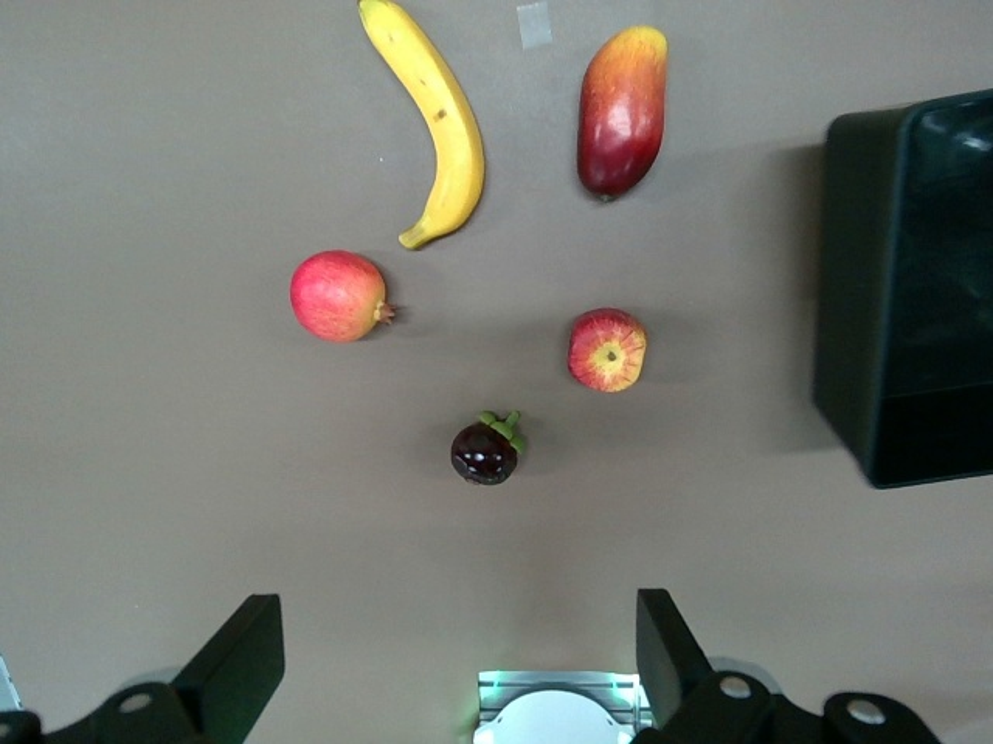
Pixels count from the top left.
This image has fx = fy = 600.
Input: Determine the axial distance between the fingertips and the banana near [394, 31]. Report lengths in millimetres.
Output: Around 306 mm.
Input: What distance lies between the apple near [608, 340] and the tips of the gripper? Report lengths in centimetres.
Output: Around 34.6 cm.
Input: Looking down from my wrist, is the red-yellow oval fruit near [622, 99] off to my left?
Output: Nope.
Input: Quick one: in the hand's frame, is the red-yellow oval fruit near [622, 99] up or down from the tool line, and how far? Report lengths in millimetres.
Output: Up by 237 mm.
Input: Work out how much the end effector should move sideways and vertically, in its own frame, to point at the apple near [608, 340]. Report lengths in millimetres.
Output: Right by 96 mm; up by 65 mm.
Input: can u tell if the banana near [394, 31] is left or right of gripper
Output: Left.
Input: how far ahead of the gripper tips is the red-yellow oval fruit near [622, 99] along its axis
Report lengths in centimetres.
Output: Around 28.5 cm.
